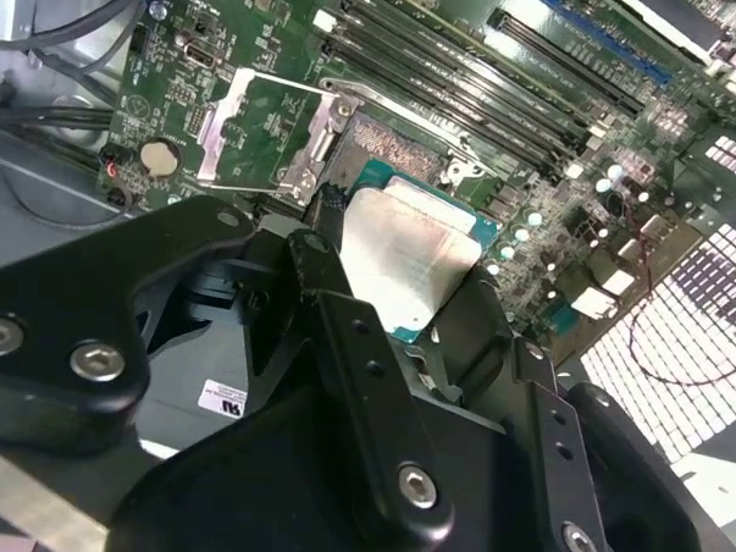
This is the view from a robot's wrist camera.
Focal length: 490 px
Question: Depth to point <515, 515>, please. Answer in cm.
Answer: 7.4 centimeters.

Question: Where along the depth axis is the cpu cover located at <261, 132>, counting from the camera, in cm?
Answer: 26.5 centimeters.

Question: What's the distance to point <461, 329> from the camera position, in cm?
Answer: 13.9 centimeters.

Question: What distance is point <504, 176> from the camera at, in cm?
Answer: 27.7 centimeters.

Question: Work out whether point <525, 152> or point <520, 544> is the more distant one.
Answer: Point <525, 152>.

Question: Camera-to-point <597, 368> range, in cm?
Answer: 28.9 centimeters.

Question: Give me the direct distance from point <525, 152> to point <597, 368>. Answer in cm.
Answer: 13.6 centimeters.

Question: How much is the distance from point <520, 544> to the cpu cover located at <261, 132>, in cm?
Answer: 24.2 centimeters.

